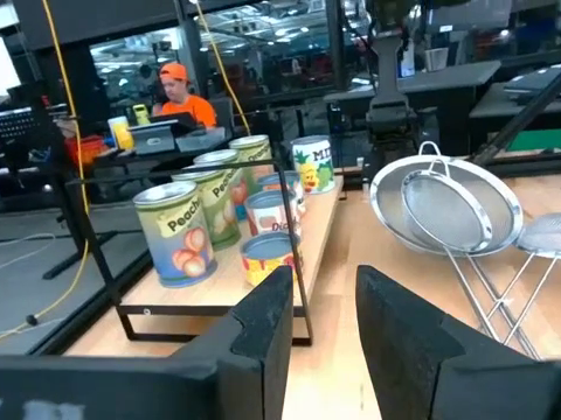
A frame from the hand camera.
Query: how far left or right do the fingers have to go to be in line with the mixed-fruit can seen at (267, 249)
I need it in centimeters. No need to be exact. Don't use digits.
Result: three centimetres left
Query: how far left or right do the fingers have to go to be in line with the glossy paper-labelled can seen at (168, 204)
I need it in centimeters. No need to be exact. Don't use digits.
Result: thirteen centimetres left
Query: How much does the wrist need to advance for the fingertips to be even with the glossy paper-labelled can seen at (168, 204) (centimeters)? No need to be exact. Don't use digits.
Result: twenty-six centimetres
